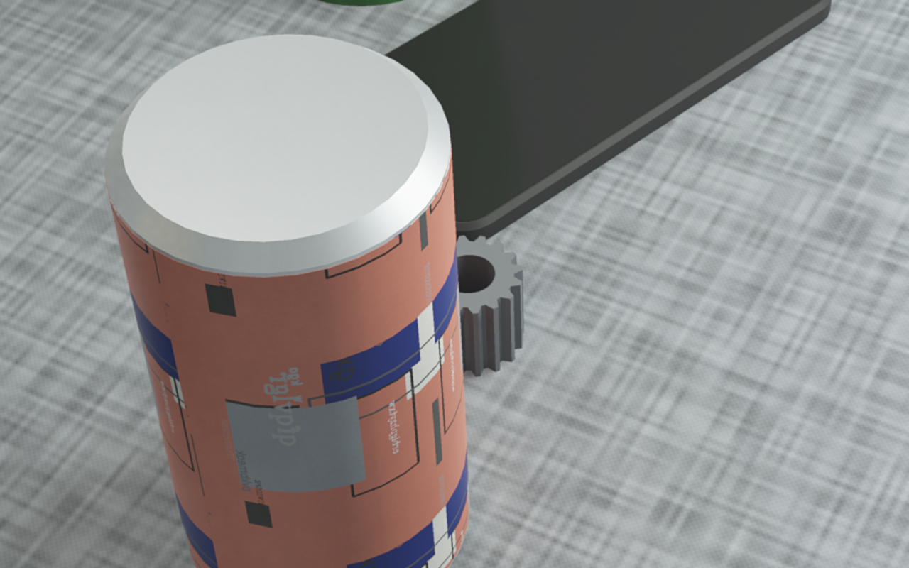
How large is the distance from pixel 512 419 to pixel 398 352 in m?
0.104

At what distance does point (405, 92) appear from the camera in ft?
1.280

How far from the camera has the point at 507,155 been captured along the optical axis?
0.544m

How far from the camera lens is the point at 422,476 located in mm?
424

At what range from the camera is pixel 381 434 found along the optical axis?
40.5cm

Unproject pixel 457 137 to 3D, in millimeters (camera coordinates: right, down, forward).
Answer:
(1, -40, 549)

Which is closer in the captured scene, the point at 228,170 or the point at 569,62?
the point at 228,170

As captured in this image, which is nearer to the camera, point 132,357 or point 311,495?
point 311,495

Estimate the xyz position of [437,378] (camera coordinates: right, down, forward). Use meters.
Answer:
(-0.003, 0.019, 0.410)

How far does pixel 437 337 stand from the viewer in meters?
0.402

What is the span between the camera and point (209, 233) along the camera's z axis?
366 millimetres

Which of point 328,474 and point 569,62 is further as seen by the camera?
point 569,62

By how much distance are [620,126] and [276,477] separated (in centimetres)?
18.3

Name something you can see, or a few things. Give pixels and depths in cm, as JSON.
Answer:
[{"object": "can", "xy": [298, 303], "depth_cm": 37.0}]

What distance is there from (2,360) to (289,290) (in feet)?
0.548

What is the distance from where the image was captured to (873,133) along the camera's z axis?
1.825 feet

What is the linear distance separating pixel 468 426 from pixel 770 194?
0.112 metres

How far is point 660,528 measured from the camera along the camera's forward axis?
1.533ft
